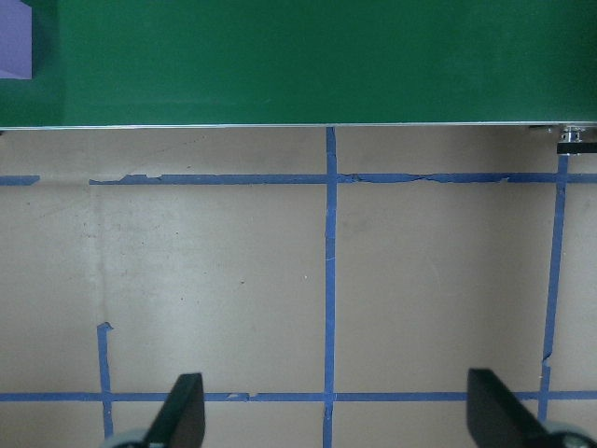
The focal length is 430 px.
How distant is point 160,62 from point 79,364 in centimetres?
33.8

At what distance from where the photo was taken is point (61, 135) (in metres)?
0.443

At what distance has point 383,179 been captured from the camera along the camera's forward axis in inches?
17.68

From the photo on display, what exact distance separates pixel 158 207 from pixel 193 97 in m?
0.139

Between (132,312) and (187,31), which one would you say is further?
(132,312)

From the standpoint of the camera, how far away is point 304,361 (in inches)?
18.74

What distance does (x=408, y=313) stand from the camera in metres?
0.468

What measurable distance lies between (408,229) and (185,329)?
264 millimetres

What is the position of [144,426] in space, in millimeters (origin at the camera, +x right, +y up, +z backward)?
(-179, -229, -486)

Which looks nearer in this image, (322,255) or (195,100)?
(195,100)

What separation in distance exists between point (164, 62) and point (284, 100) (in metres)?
0.106

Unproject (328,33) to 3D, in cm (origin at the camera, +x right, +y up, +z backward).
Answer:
(2.2, 15.9, -36.0)

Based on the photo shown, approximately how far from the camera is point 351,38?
36.1cm

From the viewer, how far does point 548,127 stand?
0.430 meters

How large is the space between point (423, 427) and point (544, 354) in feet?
0.512

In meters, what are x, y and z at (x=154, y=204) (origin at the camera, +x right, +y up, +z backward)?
(-0.155, 0.019, -0.452)

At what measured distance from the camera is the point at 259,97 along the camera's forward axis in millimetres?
365

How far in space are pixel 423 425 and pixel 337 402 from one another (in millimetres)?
102

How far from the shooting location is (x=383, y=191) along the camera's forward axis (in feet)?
1.479

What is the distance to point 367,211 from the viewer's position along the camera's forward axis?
454 mm

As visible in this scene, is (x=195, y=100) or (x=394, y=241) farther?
(x=394, y=241)
